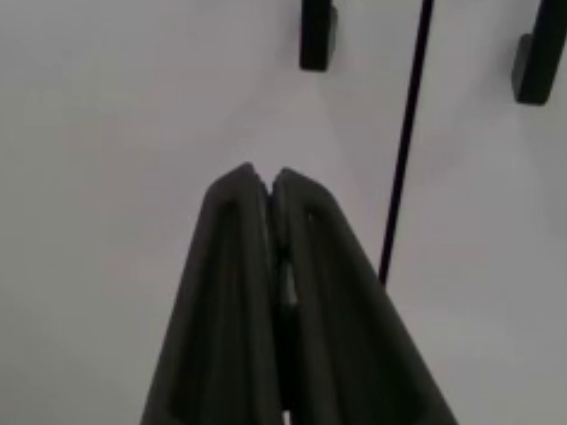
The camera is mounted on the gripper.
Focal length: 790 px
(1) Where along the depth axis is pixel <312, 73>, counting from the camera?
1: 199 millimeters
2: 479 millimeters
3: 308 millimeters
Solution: 3
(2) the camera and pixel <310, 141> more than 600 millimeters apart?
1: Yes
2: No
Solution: 2
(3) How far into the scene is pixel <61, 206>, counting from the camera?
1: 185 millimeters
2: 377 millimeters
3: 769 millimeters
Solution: 2
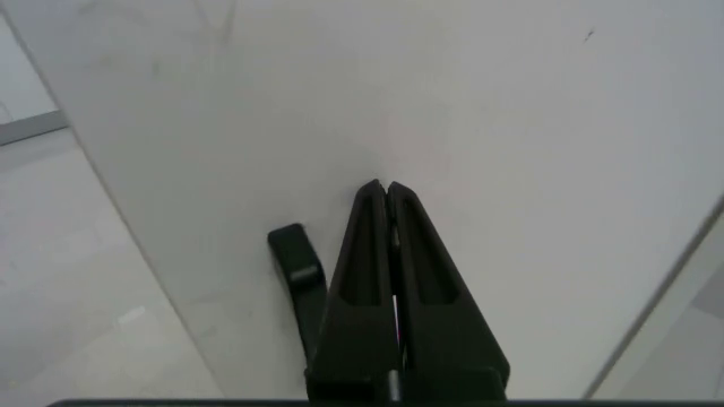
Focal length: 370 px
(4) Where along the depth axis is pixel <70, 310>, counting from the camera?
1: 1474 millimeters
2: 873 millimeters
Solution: 2
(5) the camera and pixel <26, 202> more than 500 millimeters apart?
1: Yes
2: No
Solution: 1
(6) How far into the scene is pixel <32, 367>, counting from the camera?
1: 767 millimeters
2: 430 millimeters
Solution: 1
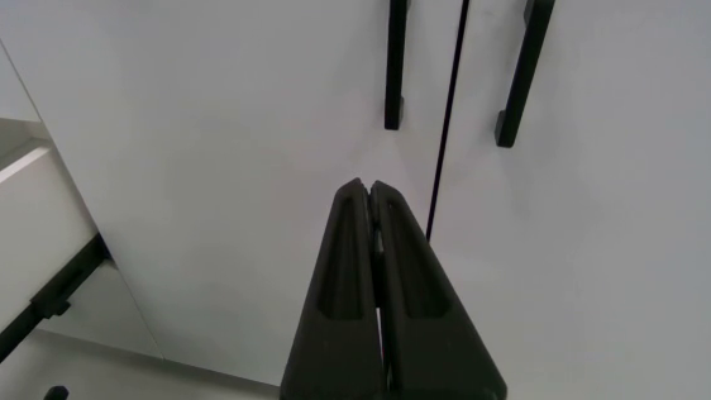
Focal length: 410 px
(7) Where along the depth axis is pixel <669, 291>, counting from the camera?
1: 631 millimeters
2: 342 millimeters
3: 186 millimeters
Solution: 2
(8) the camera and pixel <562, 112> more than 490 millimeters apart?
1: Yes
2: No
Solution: 2
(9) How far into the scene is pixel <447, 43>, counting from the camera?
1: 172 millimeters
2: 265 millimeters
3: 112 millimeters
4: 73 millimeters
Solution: 2
